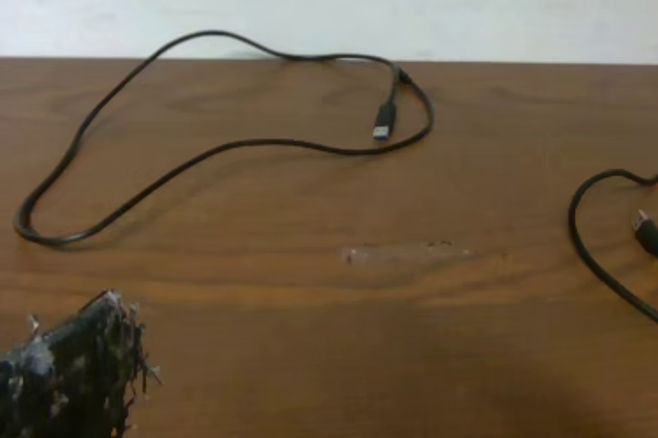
* **the small plug @ 384,118 offset from the gripper tips along pointing direction:** 39 centimeters
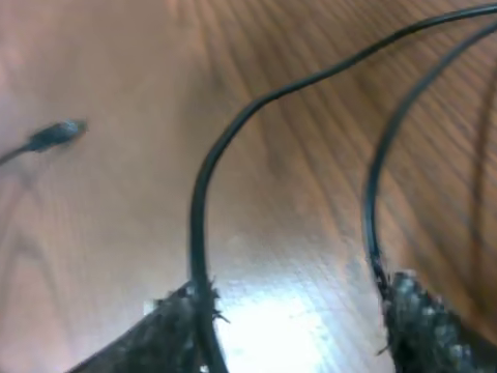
* **the small plug @ 61,133 offset from the gripper tips along pointing direction:** 20 centimeters
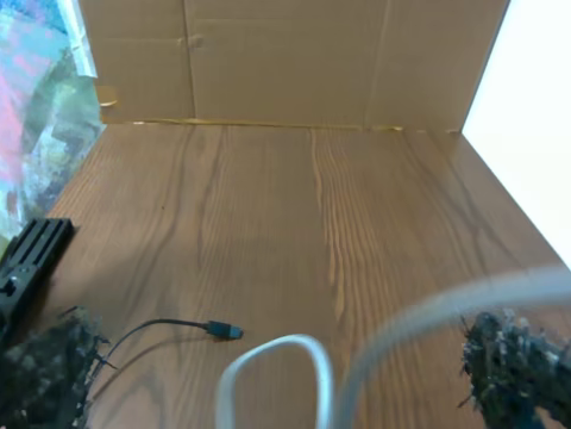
* **the small plug @ 224,331 offset from the gripper tips along pointing direction:** 28 centimeters
